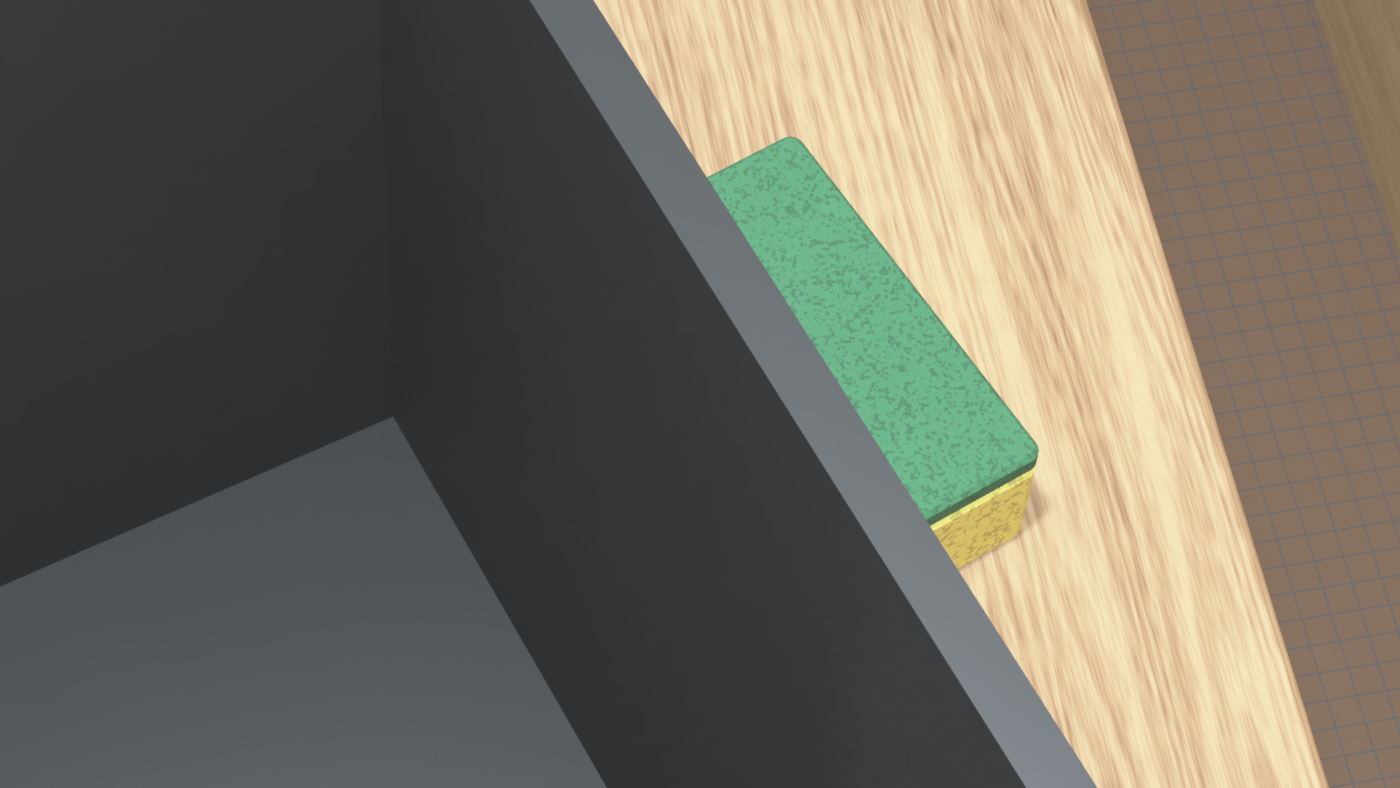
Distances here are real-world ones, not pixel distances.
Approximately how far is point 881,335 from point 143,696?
0.167m

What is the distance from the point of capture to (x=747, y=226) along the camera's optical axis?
845mm

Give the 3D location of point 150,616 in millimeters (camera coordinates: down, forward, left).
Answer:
(45, 828, 112)

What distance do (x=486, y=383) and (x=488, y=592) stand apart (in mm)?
78

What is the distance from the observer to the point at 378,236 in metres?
0.793

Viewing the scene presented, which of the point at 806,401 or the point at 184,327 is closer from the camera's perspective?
the point at 806,401

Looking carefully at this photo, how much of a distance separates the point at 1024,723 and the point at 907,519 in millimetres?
37

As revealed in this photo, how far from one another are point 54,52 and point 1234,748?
28.8 centimetres

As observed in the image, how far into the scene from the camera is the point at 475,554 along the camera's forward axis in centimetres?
83.6

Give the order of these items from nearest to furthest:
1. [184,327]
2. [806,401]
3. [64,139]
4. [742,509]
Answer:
1. [806,401]
2. [742,509]
3. [64,139]
4. [184,327]

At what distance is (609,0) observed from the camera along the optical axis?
91.6cm

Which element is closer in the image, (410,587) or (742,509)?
(742,509)

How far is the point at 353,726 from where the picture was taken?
0.817 m

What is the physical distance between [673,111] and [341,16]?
18.4 centimetres

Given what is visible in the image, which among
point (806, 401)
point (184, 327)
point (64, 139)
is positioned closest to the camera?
point (806, 401)

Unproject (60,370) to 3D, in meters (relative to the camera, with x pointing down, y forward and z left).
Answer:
(-0.004, 0.775, 0.122)

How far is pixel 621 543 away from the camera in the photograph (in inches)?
28.60

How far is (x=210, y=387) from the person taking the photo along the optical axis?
808mm

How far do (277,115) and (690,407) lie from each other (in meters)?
0.128

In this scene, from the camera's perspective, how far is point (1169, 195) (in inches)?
69.49

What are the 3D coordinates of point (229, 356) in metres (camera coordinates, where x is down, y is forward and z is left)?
(-0.007, 0.802, 0.093)

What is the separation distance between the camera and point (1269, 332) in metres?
1.731

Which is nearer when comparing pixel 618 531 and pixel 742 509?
pixel 742 509
